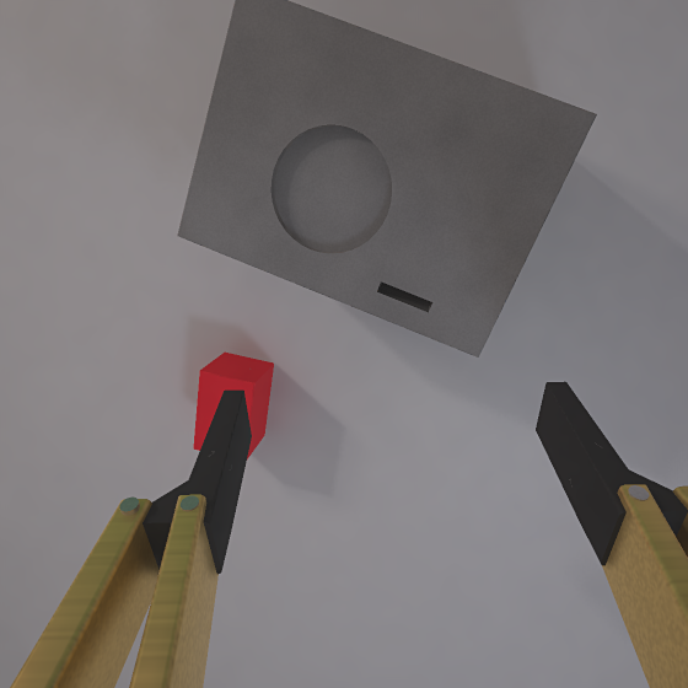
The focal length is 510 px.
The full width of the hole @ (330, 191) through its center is 4 cm.
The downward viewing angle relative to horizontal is 71 deg.
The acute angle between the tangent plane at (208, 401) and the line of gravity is 90 deg.
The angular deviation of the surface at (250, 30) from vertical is 90 deg.
